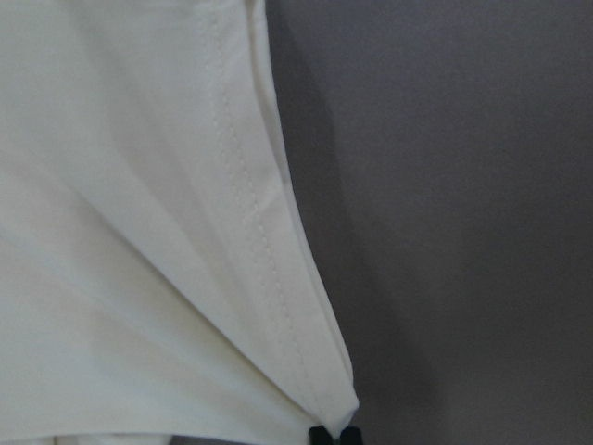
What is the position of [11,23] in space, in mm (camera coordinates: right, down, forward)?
(-111, -77, 165)

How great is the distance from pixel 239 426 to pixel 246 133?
108 millimetres

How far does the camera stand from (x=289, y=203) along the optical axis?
16.0 centimetres

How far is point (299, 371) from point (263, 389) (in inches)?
0.63

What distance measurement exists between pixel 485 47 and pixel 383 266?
0.285 ft

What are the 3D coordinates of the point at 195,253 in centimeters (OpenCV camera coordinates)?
(-3.8, 1.2, 15.7)

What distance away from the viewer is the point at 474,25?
0.15 meters

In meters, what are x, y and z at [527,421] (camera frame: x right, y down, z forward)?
(0.086, 0.075, 0.160)

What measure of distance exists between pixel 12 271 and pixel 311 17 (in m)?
0.15

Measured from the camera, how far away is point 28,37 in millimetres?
166

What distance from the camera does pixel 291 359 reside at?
0.488 feet

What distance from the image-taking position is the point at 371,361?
0.17 m

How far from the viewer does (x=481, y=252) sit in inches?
6.21

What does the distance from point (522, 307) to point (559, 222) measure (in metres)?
0.03

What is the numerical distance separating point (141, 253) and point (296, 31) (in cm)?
10.2

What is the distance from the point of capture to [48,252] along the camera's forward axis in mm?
162

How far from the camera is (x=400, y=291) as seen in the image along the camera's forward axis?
0.531 feet

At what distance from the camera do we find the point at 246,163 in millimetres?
157
